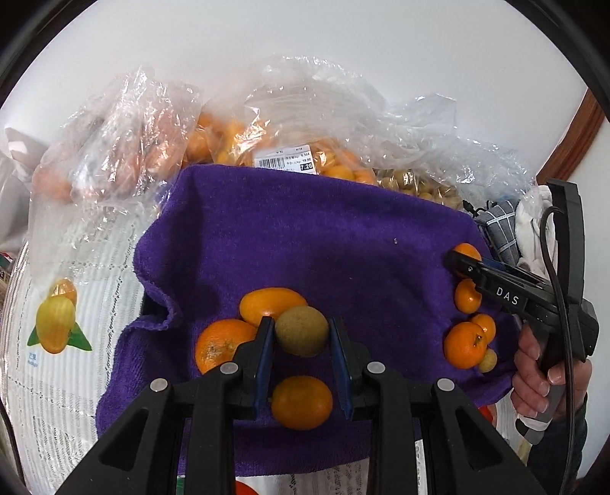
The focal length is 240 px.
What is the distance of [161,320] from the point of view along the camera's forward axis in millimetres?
108

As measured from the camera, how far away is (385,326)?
0.170 meters

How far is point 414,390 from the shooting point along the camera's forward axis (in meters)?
0.066

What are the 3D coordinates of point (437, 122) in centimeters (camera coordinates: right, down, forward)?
(16.3, -17.0, 20.7)

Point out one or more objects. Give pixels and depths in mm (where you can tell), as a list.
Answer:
- brown-green kiwi (301, 331): 107 mm
- purple towel (305, 243): 192 mm
- fruit-print tablecloth (57, 324)

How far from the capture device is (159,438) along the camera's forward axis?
1.63 inches

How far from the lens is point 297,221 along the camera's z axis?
0.654ft

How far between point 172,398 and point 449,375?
206mm

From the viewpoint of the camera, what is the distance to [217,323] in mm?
119

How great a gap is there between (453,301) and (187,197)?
0.853 feet

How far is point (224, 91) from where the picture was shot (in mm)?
185

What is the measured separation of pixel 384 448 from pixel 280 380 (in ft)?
0.334

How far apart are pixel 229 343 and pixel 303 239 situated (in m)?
0.110

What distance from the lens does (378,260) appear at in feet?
0.661

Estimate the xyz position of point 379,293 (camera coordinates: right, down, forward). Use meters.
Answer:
(0.064, 0.024, 0.184)

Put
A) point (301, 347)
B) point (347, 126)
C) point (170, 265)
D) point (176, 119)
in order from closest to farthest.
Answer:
point (301, 347) → point (170, 265) → point (176, 119) → point (347, 126)

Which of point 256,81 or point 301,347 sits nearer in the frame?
point 301,347

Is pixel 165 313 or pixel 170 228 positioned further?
pixel 170 228
